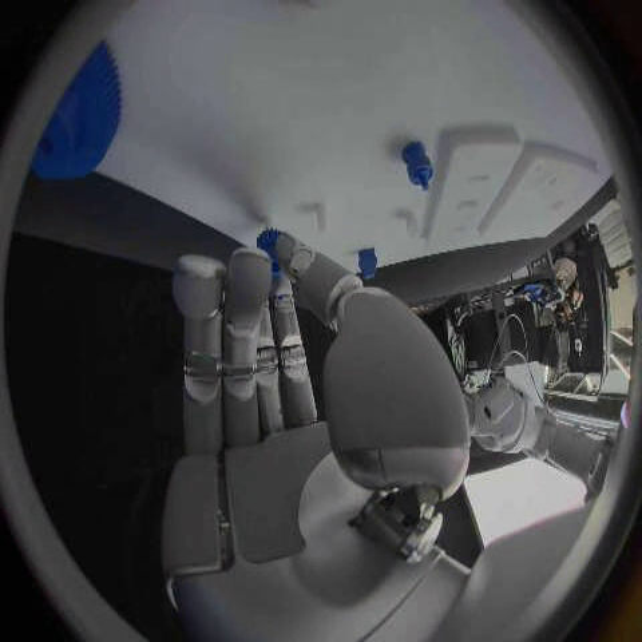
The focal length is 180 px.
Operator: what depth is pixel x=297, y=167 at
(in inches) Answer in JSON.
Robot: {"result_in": 3.4}
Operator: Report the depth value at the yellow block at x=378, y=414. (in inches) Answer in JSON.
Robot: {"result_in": null}
